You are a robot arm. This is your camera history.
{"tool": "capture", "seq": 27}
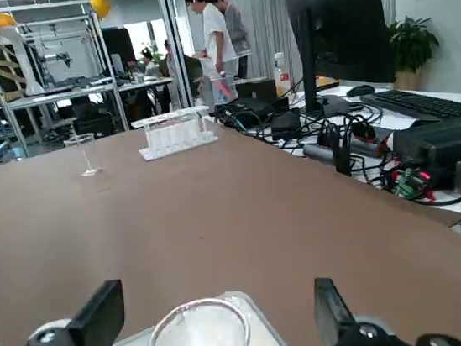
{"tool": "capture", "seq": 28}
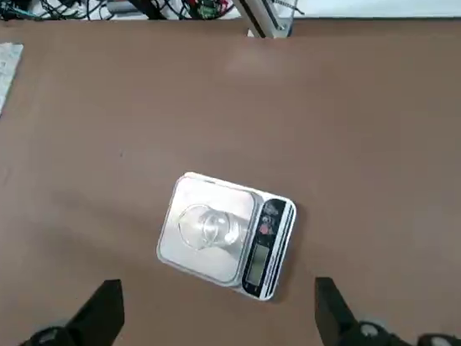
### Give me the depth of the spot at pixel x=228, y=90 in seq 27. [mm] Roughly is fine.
1290 mm

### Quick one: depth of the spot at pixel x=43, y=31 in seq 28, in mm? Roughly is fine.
856 mm

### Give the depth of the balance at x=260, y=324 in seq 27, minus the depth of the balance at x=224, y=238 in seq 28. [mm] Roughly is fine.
-203 mm

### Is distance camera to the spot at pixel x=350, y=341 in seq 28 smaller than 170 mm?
Yes

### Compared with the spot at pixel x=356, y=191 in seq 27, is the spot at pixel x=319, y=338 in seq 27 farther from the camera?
No

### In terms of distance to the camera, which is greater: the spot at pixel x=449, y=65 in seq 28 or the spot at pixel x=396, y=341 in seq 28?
The spot at pixel x=449, y=65 in seq 28

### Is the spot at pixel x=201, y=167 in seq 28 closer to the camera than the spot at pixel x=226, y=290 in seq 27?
No

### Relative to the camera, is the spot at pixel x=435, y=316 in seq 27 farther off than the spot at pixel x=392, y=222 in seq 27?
No

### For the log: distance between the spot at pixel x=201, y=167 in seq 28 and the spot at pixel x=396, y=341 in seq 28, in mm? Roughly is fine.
481 mm

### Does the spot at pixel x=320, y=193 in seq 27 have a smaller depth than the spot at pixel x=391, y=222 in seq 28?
No

